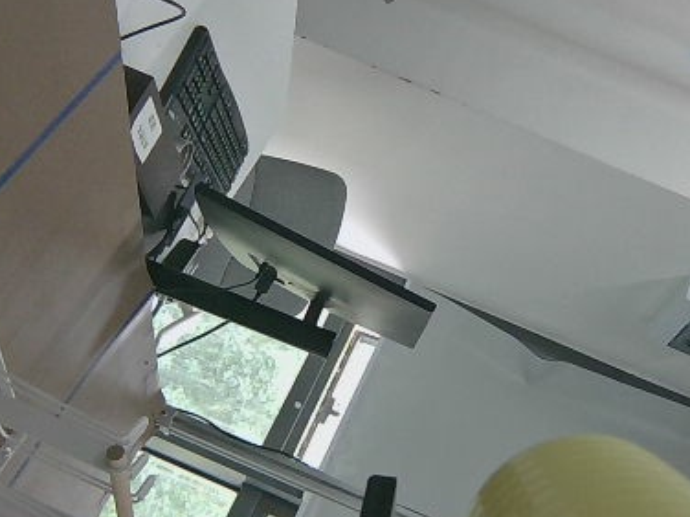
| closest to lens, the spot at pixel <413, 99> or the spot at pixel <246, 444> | spot at pixel <246, 444> |
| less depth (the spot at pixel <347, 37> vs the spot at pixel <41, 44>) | spot at pixel <41, 44> |
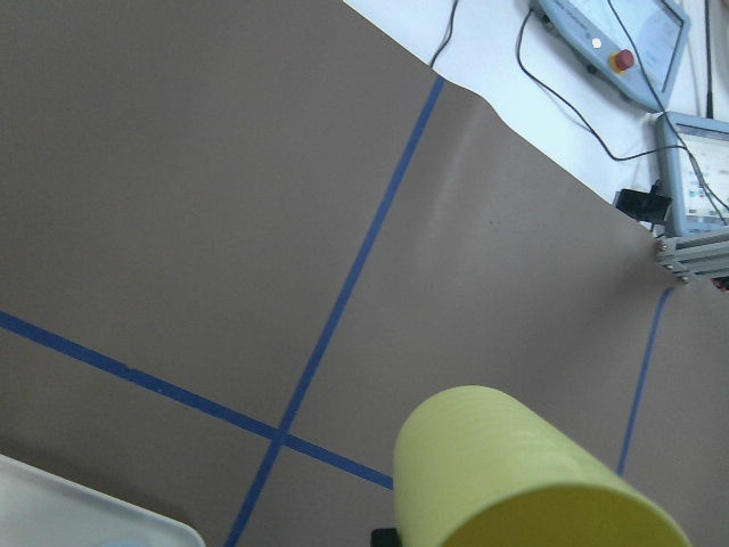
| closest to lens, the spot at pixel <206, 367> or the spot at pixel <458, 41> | spot at pixel <206, 367> |
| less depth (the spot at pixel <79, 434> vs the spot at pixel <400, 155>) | spot at pixel <79, 434> |
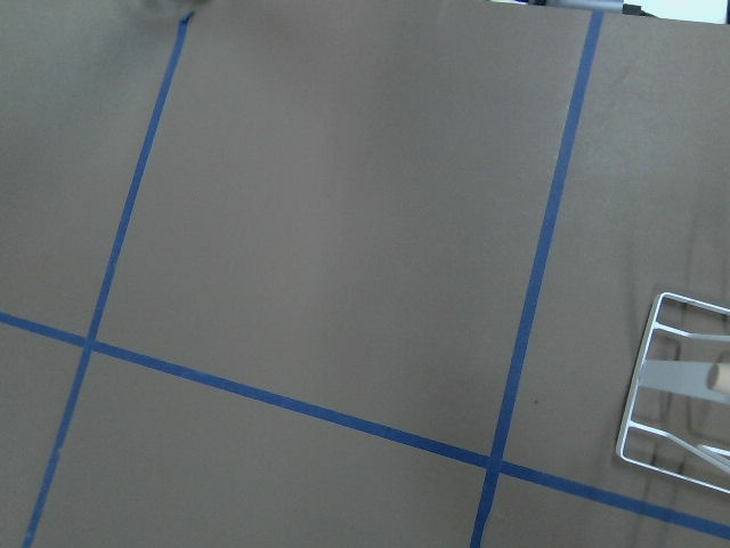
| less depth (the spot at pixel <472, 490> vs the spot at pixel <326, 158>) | spot at pixel <472, 490> |
